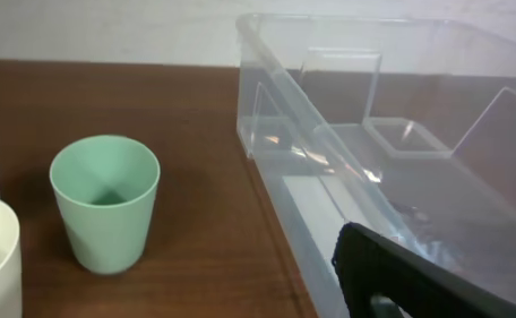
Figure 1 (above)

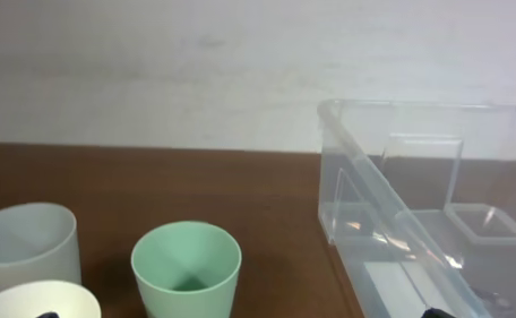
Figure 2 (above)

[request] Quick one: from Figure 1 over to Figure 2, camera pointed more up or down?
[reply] up
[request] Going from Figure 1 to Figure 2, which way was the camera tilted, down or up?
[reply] up
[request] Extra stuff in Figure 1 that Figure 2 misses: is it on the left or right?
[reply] right
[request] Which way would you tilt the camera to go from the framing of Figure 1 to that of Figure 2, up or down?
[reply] up
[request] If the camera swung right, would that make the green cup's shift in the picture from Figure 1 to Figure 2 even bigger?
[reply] no
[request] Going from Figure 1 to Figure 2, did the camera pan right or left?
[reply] left
